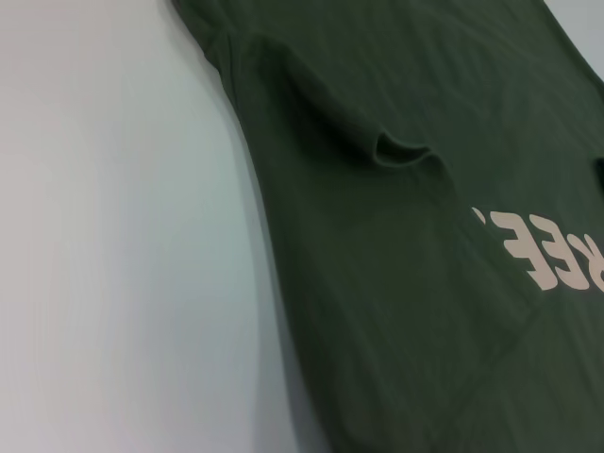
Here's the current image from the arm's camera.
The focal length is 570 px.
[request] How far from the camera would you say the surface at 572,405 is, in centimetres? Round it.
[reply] approx. 29 cm
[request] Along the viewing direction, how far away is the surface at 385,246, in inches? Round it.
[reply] approx. 11 in
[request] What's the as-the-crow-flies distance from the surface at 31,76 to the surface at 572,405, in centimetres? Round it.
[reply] approx. 29 cm
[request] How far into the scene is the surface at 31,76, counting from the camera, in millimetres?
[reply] approx. 228 mm
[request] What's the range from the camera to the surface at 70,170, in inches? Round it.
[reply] approx. 8 in
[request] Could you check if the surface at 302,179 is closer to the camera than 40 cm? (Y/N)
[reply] Y
